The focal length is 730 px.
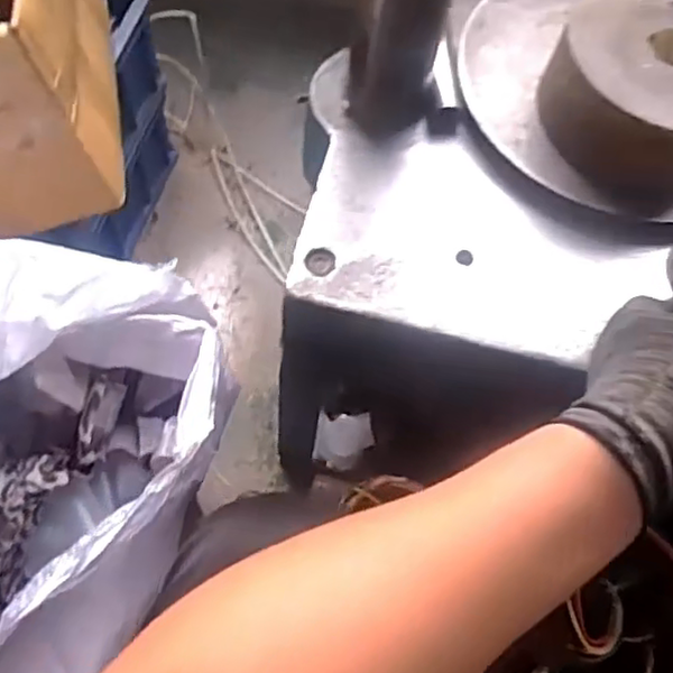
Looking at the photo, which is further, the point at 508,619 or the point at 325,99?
the point at 325,99

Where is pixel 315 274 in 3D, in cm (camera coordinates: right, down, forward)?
(-1.5, -4.4, 50.2)

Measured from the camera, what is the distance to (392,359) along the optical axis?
0.870m

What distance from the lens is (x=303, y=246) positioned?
1.678 ft

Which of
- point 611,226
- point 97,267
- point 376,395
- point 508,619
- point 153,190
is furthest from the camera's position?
point 153,190

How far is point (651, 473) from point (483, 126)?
0.961ft

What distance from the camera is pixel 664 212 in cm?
51.4

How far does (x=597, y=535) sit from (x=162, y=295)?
1.350 feet

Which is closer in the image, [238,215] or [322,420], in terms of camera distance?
[322,420]

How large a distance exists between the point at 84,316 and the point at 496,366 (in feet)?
1.528

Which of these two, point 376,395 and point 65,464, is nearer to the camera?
point 65,464

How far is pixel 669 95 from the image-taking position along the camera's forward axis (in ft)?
1.530

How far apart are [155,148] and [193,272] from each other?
0.576 feet

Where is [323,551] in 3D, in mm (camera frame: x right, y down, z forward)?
(-6, 97, 341)

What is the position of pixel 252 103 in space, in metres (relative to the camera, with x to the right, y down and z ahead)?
(-0.128, -0.356, 1.086)

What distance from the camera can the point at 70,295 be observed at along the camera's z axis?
0.549 m

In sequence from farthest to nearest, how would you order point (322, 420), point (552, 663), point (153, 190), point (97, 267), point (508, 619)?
point (153, 190) → point (322, 420) → point (552, 663) → point (97, 267) → point (508, 619)

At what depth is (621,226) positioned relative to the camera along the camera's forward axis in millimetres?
522

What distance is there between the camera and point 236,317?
0.965m

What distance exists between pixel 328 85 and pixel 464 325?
0.227m

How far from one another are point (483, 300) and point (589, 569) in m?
0.202

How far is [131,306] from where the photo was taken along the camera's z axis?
59.8 centimetres

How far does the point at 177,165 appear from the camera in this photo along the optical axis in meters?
1.040
